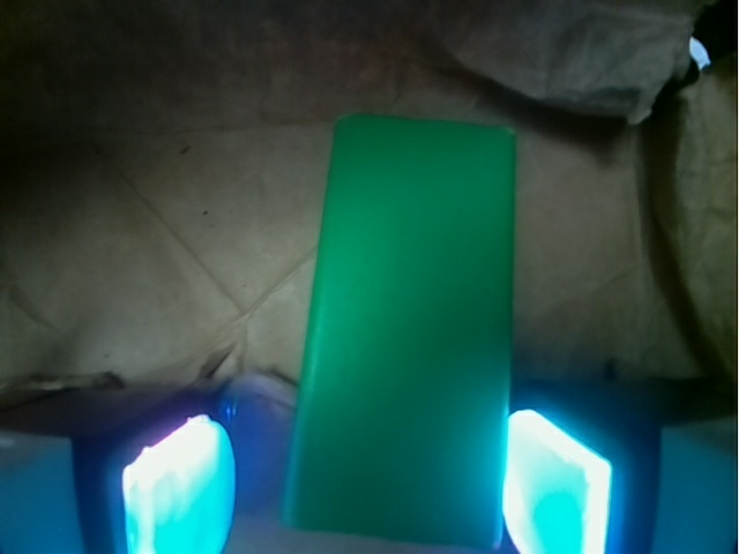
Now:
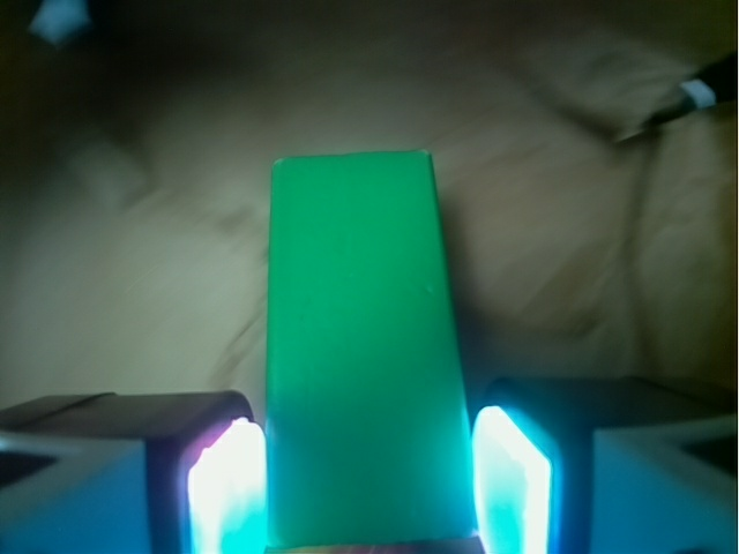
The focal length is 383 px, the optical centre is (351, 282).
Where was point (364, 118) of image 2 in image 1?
[276, 143]
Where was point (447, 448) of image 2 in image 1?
moved
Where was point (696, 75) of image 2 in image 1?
moved
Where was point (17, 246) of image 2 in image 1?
out of view
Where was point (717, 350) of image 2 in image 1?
out of view
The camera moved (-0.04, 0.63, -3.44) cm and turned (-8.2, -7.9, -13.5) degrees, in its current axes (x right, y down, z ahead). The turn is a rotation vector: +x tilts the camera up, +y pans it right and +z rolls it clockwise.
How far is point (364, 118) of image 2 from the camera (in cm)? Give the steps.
In image 1: (276, 143)
Lens distortion: small
With the camera's turn undone = (276, 143) rotated by (8.2, 7.9, 13.5) degrees = (369, 71)
Disparity in y = 71 - 118 = -47 px
Pixels from centre = 71 - 282 = -211 px
Depth = (focal length · move down - pixels from centre · move ahead) / disparity = (383 · 0.63 - (-211) · (-3.44)) / (-47) = (241.29 - 725.84) / (-47) = -484.55 / (-47) = 10.3 cm
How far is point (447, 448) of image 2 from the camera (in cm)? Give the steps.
In image 1: it moved, so can't triangulate
Estimated depth ≈ 7.1 cm
